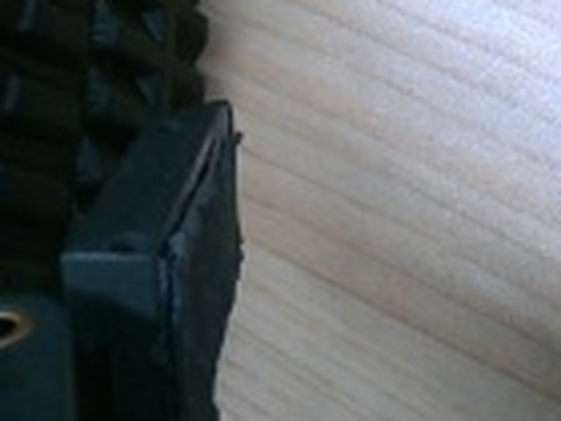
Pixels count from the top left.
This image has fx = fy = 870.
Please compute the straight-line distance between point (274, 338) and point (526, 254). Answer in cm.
4.0 cm.
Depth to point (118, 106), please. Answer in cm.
12.0 cm.
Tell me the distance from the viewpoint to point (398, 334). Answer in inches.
5.2 in.
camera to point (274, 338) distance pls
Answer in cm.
13.7 cm.
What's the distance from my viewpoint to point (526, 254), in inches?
5.1 in.
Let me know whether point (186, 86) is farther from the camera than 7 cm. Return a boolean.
True
